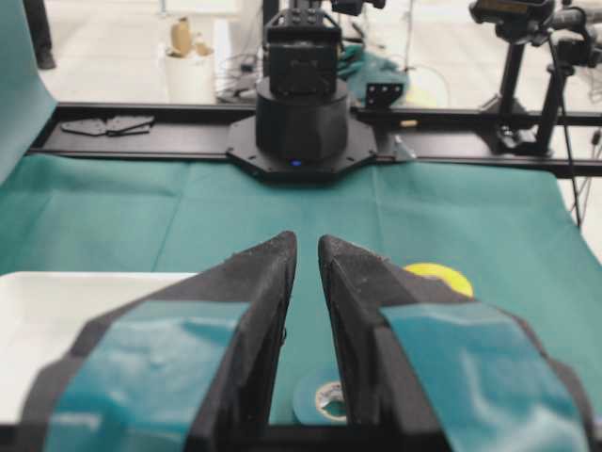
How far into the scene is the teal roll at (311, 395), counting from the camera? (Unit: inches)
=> about 17.7 inches
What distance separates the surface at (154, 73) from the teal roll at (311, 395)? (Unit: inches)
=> about 119.3 inches
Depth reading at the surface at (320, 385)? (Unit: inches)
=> about 18.1 inches
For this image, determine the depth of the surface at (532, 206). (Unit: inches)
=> about 28.9 inches
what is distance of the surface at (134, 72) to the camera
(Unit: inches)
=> about 127.9 inches
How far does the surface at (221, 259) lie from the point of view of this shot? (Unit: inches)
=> about 24.8 inches
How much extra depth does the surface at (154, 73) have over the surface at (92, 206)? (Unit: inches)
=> about 99.1 inches
